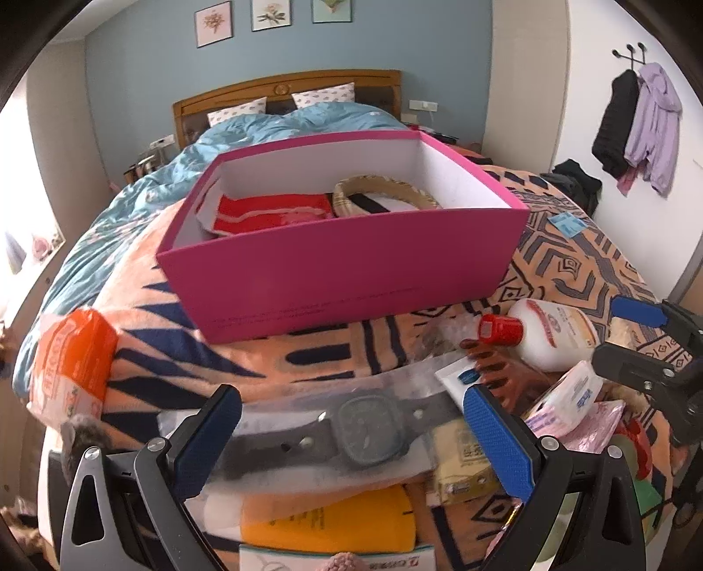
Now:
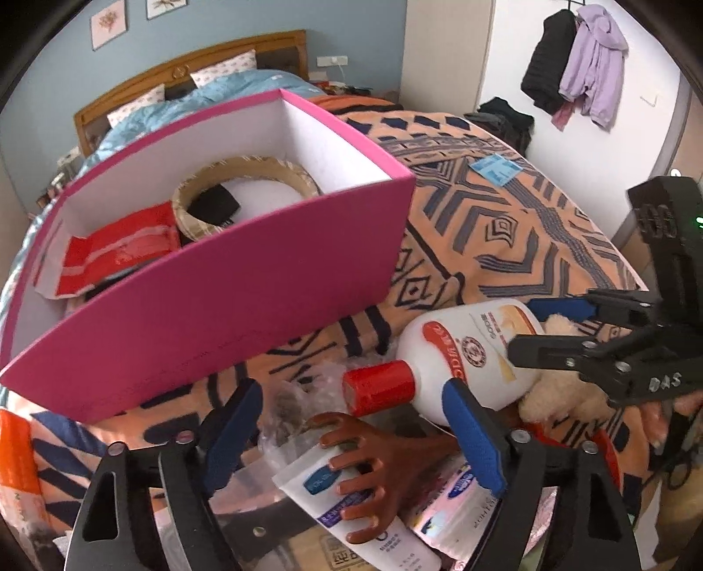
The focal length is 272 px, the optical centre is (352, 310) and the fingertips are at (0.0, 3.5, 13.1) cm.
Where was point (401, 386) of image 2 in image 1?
[517, 328]
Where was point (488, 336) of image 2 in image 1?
[561, 319]
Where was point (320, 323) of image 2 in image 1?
[452, 299]
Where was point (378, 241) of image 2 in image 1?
[495, 250]
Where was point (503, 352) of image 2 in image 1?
[570, 331]
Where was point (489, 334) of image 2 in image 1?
[561, 318]
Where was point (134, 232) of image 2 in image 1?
[293, 207]
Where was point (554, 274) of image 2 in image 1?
[604, 305]
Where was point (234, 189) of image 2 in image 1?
[376, 199]
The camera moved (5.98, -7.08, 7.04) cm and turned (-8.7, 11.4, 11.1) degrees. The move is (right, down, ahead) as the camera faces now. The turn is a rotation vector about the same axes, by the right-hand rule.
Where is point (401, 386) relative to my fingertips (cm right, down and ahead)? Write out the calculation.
Match in image 1: (517, 328)
Lens distortion: large, but it mostly cancels out here
Corrected for the turn = (517, 328) rotated by (8.7, -11.4, -11.1) degrees = (448, 262)
Shift in y = 262 - 386 = -124 px
Pixels from centre = 262 - 310 = -48 px
Depth = (focal length · move down - pixels from centre · move ahead) / shift = (272 · (-7.08) - (-48) · 7.04) / (-124) = (-1925.76 - (-337.92)) / (-124) = -1587.84 / (-124) = 12.8 cm
Right of the camera ≈ 2.4 cm
Down from the camera ≈ 3.8 cm
Offset = (right, down, depth) - fingertips = (2.4, 3.8, 12.8) - (0.0, 3.5, 13.1) = (2.4, 0.3, -0.3) cm
If I closed now, would that point be between the fingertips? maybe
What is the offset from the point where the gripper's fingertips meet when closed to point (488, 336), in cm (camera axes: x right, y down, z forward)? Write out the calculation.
Match in image 1: (561, 319)
Lens distortion: too large to triangulate
Estimated depth ≈ 14.8 cm
Right of the camera ≈ 8.1 cm
Down from the camera ≈ 1.6 cm
Offset = (right, down, depth) - fingertips = (8.1, 1.6, 14.8) - (0.0, 3.5, 13.1) = (8.1, -1.9, 1.7) cm
If I closed now, would that point be between the fingertips? no
